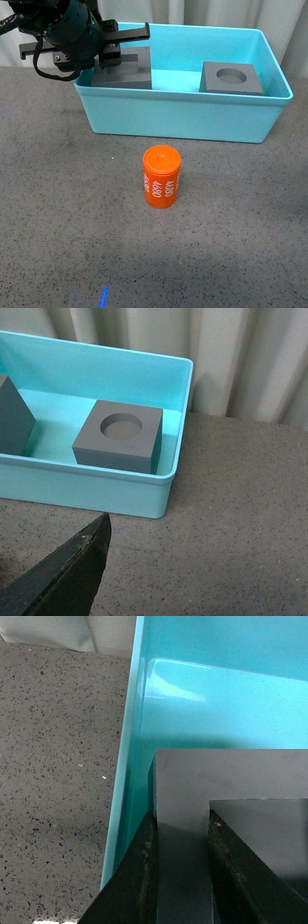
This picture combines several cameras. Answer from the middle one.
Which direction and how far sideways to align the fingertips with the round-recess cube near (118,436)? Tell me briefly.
Best guess: 100mm to the left.
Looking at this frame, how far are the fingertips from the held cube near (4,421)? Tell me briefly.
Looks like 330mm.
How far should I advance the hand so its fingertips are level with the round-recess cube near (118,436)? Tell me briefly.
Something like 220mm.
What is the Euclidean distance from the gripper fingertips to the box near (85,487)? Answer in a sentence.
The box near (85,487) is 217mm away.
